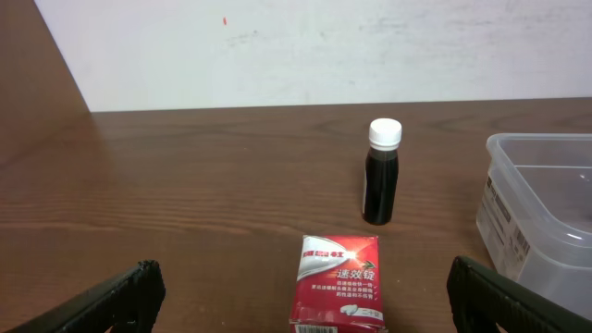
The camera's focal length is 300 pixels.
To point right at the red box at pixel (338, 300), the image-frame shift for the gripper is down.
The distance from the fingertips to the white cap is 8.4 inches.
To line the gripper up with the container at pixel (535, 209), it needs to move 6.2 inches right.
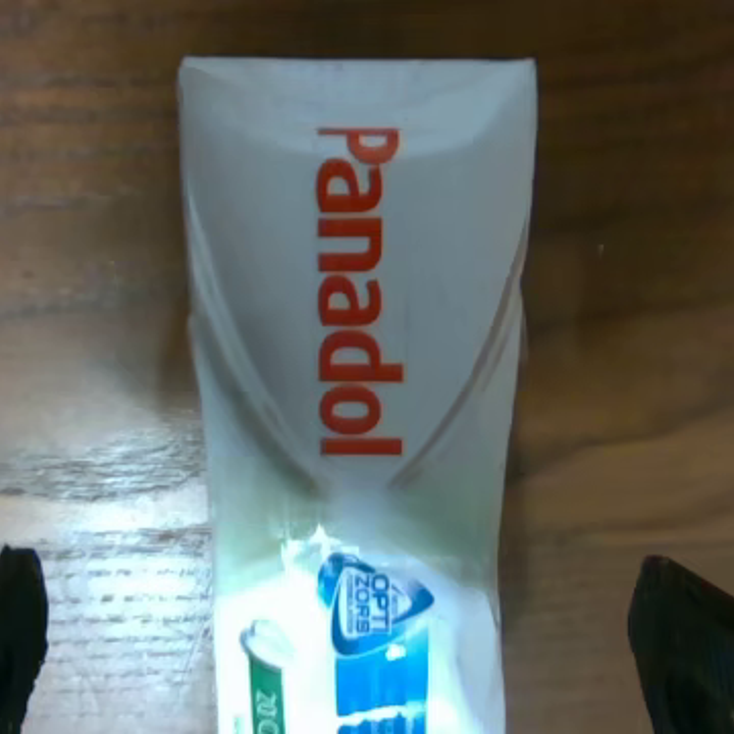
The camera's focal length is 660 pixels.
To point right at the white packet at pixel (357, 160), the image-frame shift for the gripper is up.
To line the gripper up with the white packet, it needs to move 0.1 inches right.
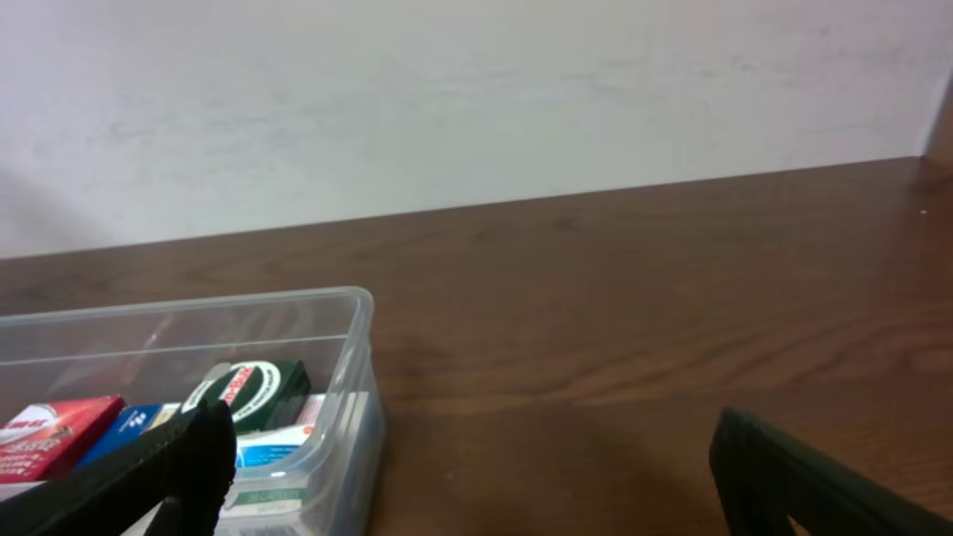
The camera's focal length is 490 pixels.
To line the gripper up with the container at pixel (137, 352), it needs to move 8.7 inches left.
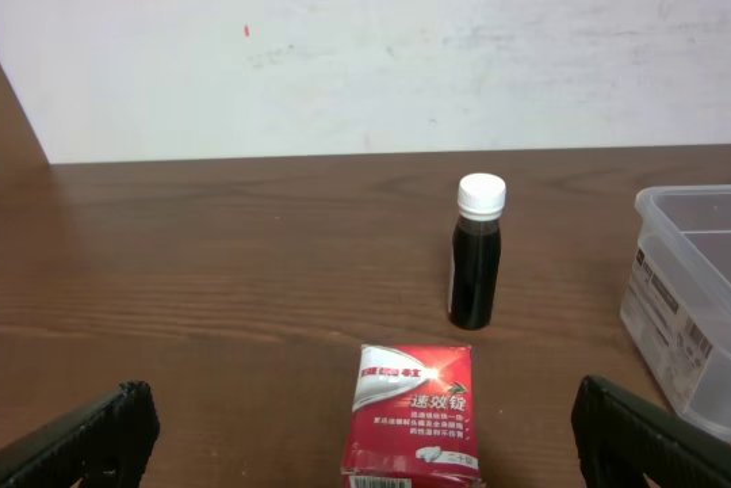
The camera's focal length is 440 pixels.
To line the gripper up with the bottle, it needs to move 3.3 inches right.
